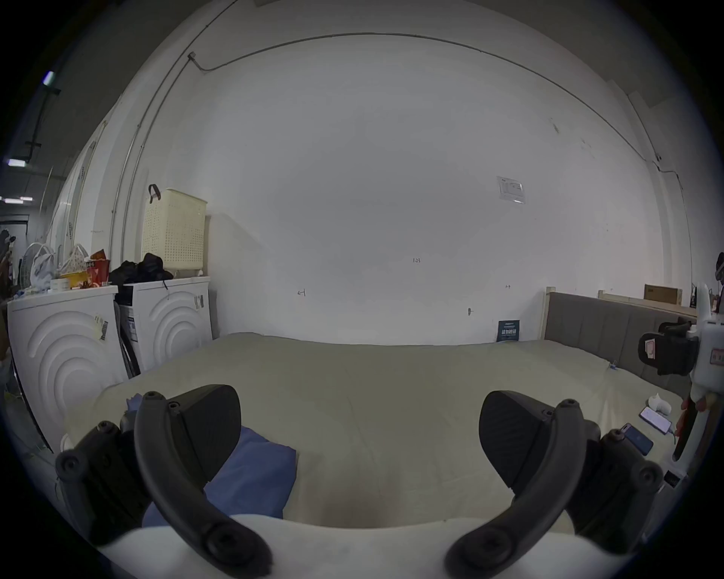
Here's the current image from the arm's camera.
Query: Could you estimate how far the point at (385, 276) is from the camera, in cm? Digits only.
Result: 115.0
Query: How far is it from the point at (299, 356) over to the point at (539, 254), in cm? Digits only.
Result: 156.6
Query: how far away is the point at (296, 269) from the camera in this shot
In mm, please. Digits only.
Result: 1170
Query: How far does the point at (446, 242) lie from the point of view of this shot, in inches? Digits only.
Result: 44.2
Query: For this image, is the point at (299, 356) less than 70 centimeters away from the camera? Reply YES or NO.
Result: NO
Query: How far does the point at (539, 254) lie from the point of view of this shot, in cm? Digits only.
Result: 109.3
